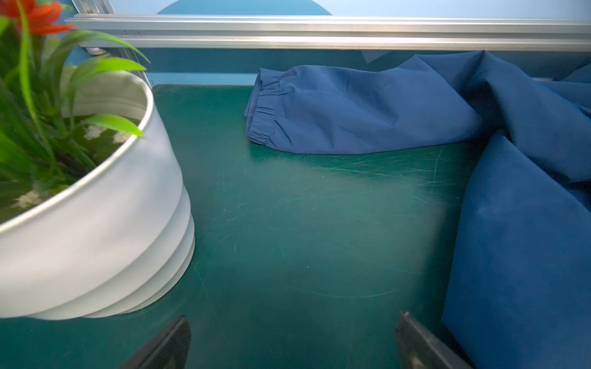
The actual distance between pixel (432, 105) and pixel (372, 318) is close to 21.3cm.
The camera sees pixel (149, 280) at a depth of 12.4cm.
Measured in 3D, the distance from pixel (315, 242) to pixel (299, 121) is 13.6cm.
The z-distance from the camera to pixel (441, 118) is 22.5cm.
The estimated depth of pixel (299, 121) from the camera is 24.2cm.
Checking pixel (432, 105) against pixel (315, 242), the farther from the camera turns out to be pixel (432, 105).
